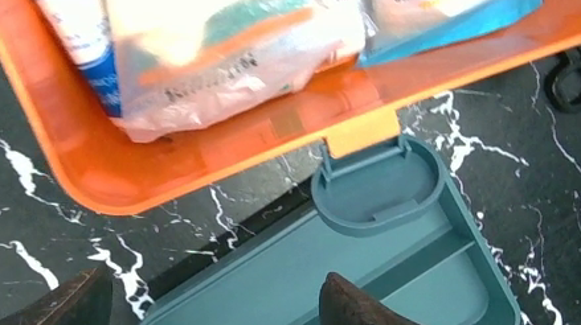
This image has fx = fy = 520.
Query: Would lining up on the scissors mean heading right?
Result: yes
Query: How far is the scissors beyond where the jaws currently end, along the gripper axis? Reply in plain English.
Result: The fingertips would come level with the scissors after a forward move of 0.188 metres.
